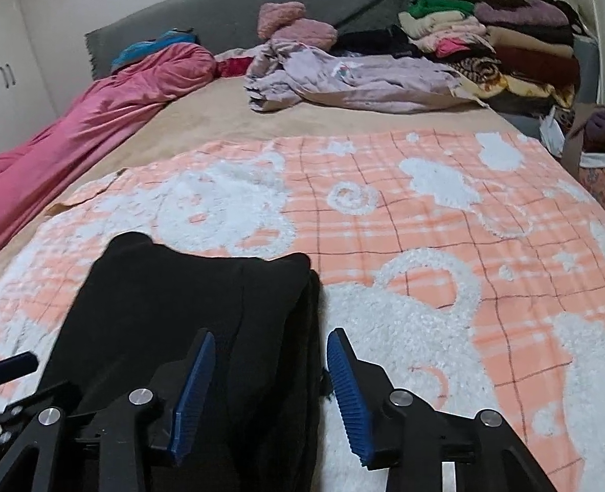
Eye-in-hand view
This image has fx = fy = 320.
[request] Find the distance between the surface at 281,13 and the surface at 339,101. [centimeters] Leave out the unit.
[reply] 104.2
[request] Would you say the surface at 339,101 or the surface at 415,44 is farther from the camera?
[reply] surface at 415,44
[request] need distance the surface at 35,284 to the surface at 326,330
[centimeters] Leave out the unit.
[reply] 39.6
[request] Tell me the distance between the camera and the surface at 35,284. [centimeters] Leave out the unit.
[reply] 31.8
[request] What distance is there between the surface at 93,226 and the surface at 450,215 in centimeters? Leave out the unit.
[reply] 50.4
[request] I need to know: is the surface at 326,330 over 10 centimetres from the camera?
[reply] Yes.
